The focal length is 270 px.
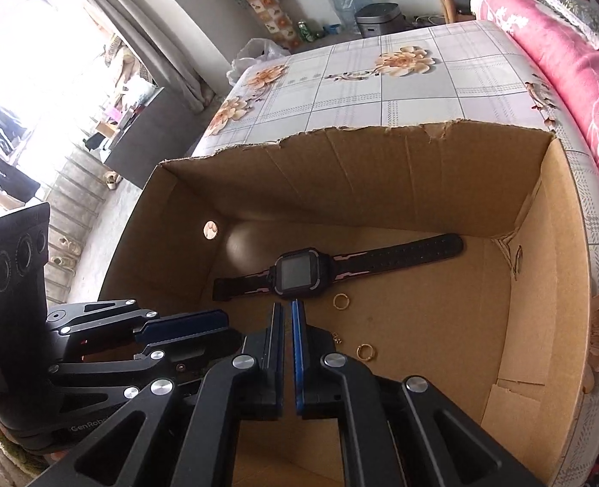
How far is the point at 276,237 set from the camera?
0.265 m

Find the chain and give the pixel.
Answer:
(336, 337)

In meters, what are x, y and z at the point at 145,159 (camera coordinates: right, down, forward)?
(-0.889, -0.494, 1.301)

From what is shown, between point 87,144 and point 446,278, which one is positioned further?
point 87,144

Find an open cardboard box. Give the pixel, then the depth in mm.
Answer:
(374, 177), 160 mm

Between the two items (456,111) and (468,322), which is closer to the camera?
(468,322)

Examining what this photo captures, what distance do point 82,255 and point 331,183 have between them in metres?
2.523

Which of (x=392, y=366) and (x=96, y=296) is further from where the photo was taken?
(x=96, y=296)

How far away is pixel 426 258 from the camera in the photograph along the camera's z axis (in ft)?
0.619

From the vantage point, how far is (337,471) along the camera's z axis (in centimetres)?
14.6

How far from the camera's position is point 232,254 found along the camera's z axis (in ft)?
0.925

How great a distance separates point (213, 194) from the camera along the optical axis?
0.822 feet

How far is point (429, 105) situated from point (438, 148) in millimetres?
196

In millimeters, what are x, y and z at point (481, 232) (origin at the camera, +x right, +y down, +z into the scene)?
(142, -9, 170)

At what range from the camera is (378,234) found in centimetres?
21.8

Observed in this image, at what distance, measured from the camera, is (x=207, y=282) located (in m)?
0.282

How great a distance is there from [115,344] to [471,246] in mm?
258

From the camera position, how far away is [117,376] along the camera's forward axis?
8.5 centimetres

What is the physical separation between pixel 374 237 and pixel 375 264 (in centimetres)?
2.7

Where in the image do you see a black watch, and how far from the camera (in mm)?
(301,269), 221 mm
